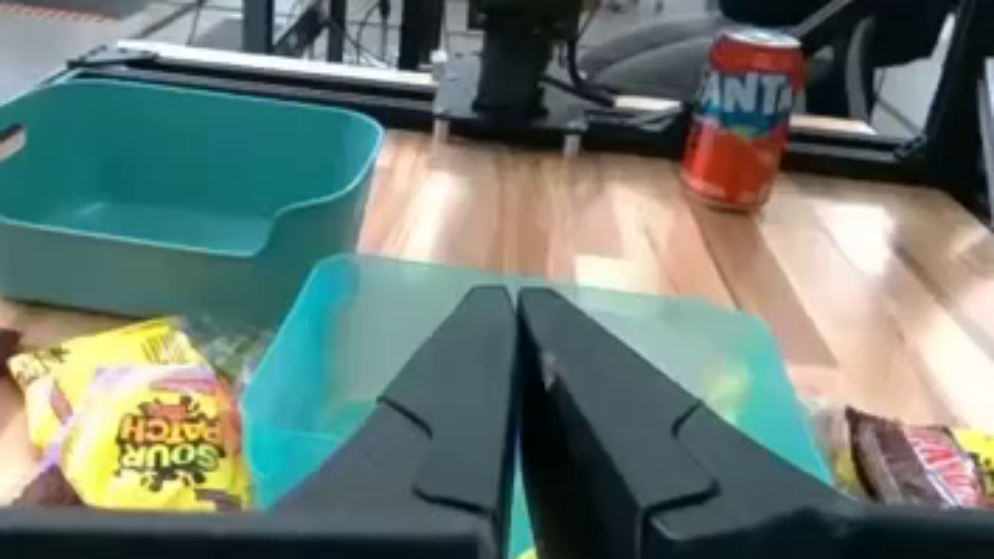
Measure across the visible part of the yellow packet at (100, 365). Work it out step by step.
True size ≈ 7.4 cm
Endpoints: (26, 406), (181, 321)
Size in pixels = √((181 − 26)² + (406 − 321)²) = 177 px
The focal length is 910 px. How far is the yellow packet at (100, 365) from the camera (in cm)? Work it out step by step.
Distance from the camera = focal length × true size / size in pixels = 910 × 7.4 / 177 = 38.0 cm
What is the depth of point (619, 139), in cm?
75.1
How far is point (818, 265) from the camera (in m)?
0.580
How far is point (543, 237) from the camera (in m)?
0.586
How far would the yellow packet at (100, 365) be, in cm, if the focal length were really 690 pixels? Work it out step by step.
Distance from the camera = focal length × true size / size in pixels = 690 × 7.4 / 177 = 28.8 cm
